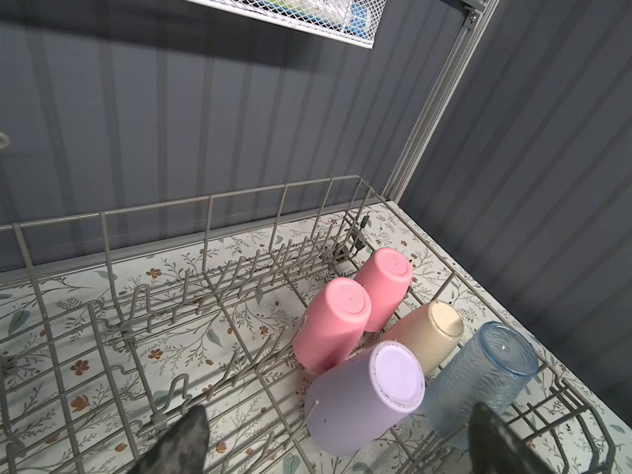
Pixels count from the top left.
Comparing the dish rack at (34, 394) with the blue tumbler at (493, 366), the object farther away from the gripper's fingertips is the dish rack.
compared to the beige cup at (427, 331), the dish rack at (34, 394) is more to the left in this shot.
